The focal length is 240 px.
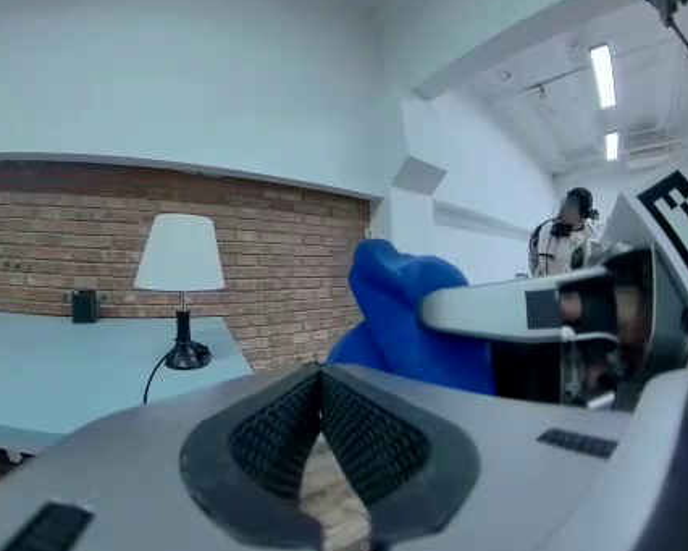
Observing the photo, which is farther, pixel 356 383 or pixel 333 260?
pixel 333 260

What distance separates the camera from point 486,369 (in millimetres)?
144

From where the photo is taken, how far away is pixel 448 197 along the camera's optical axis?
73.04 inches

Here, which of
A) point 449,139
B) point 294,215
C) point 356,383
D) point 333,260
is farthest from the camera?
point 449,139

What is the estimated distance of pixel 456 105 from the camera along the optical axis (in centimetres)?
203.8

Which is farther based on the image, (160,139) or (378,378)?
(160,139)

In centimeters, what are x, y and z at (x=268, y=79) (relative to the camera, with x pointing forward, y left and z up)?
(99.0, 37.8, 101.7)

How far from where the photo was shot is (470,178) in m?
2.106

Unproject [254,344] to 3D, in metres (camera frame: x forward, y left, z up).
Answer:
(1.173, 0.444, -0.359)

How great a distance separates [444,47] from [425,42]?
0.573 ft

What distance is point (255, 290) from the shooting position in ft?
3.830

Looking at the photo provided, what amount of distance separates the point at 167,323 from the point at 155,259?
575 mm

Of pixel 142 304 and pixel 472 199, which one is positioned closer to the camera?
pixel 142 304

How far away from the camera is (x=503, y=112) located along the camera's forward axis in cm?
265.3

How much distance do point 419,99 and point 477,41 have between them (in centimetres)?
51.7

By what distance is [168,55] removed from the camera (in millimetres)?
691

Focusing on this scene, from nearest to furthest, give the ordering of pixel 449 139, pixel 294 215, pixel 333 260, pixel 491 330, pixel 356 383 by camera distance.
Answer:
pixel 356 383
pixel 491 330
pixel 294 215
pixel 333 260
pixel 449 139

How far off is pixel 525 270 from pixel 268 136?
3.988 metres

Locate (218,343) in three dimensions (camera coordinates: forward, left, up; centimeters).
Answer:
(72.0, 39.6, -22.7)

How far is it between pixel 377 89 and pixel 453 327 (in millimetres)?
1849

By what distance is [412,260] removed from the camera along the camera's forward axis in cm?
16.7

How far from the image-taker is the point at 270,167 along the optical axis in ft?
3.408

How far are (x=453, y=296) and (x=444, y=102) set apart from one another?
259.5 centimetres
